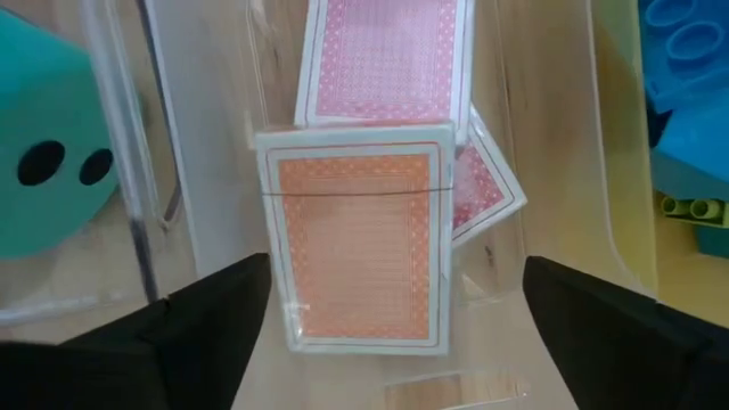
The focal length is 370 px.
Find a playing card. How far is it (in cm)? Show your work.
Location: (388, 47)
Endpoints: (303, 55), (470, 70)
Size in pixels = sqrt((470 - 303)**2 + (70 - 55)**2) = 168 px
Real size ~ 6.5 cm
Distance from the camera = focal length * real size / size in pixels = 370 * 6.5 / 168 = 14.3 cm
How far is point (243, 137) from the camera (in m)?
0.179
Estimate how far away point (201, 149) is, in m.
0.179
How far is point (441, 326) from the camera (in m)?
0.134
